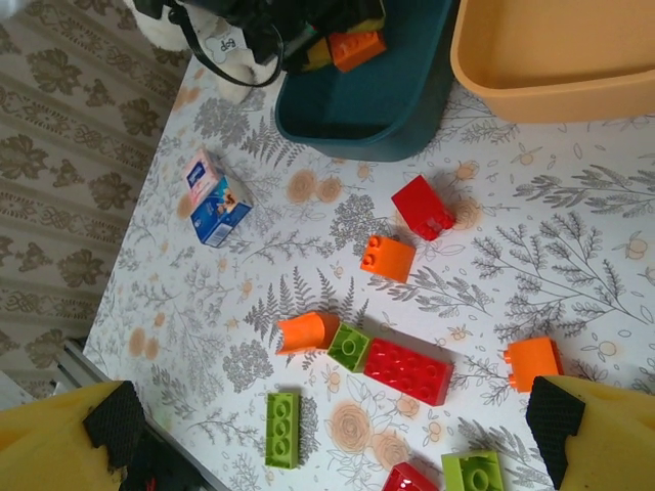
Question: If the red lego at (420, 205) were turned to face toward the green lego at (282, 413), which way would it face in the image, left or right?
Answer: Left.

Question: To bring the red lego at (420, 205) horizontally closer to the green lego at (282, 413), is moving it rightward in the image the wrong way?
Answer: Yes.

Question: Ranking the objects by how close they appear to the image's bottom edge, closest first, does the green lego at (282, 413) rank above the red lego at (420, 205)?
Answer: Yes.

